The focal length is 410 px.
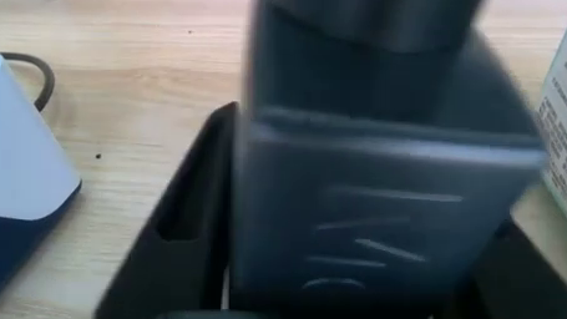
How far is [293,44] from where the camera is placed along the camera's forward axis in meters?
0.058

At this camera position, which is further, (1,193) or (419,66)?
(1,193)

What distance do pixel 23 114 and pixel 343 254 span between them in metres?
0.123

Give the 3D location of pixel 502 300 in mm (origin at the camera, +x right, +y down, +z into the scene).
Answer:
(37, 24, 71)

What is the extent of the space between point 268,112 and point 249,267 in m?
0.030

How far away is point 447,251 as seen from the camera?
6.4 cm

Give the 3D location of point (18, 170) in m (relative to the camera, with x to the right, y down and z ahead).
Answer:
(-0.089, 0.003, 0.138)

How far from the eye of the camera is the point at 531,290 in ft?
0.238

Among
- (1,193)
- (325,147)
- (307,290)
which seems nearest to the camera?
(325,147)

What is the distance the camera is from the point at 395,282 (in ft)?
0.229

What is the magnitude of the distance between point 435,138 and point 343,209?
0.052 feet

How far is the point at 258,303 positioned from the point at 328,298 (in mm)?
12

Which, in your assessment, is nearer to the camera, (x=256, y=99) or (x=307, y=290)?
(x=256, y=99)

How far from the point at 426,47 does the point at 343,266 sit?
36mm

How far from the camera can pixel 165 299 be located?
0.219 ft

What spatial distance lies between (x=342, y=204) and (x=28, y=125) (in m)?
0.126

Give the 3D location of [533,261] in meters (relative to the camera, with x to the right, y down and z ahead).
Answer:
(0.048, 0.019, 0.078)

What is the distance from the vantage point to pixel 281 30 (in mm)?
60

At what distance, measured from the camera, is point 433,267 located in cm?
6.7

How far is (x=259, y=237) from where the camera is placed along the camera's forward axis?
2.46 inches

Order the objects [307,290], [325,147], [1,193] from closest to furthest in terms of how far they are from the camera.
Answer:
[325,147]
[307,290]
[1,193]

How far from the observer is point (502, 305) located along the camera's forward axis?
0.070 m
